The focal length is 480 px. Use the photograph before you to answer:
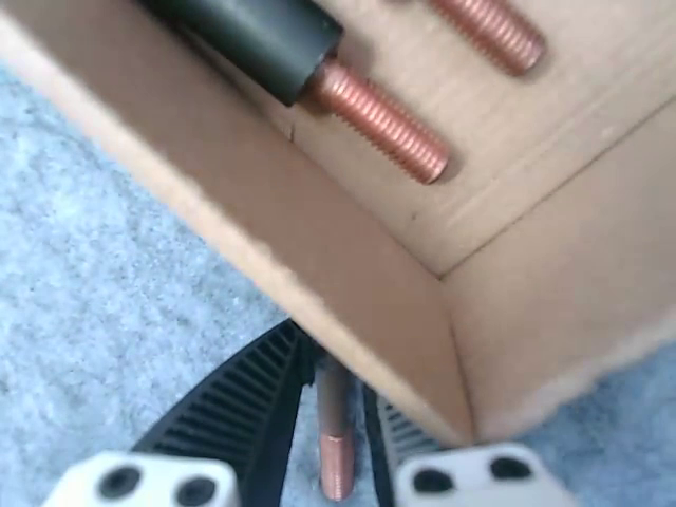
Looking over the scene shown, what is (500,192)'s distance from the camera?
0.104 m

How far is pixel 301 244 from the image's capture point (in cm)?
7.1

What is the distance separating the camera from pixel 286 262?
0.064 m

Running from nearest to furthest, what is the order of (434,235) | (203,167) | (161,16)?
1. (203,167)
2. (161,16)
3. (434,235)

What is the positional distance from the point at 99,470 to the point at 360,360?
4.2cm

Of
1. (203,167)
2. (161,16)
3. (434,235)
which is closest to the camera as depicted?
(203,167)

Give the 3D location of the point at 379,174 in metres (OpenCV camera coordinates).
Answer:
(0.009, -0.017, 0.104)

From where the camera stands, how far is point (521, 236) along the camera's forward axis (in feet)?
0.332

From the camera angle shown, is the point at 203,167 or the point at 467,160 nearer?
the point at 203,167

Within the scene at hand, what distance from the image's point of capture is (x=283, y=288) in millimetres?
63

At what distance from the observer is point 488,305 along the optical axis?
9.4cm

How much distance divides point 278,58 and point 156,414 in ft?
0.341

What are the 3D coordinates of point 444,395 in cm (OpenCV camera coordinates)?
(1.7, 2.2, 7.5)

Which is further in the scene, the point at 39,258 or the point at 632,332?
the point at 39,258

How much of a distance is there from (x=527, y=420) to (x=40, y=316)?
0.120 metres

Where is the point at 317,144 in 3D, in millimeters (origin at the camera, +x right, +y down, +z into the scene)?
(-4, -24, 102)

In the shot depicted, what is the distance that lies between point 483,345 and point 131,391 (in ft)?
0.323

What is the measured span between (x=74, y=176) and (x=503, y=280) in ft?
0.323

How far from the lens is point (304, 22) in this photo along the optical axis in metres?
0.081

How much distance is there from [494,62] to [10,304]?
13.1cm

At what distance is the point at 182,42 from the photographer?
0.293 ft

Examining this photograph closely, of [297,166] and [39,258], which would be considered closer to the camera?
[297,166]

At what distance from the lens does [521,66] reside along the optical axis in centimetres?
8.7
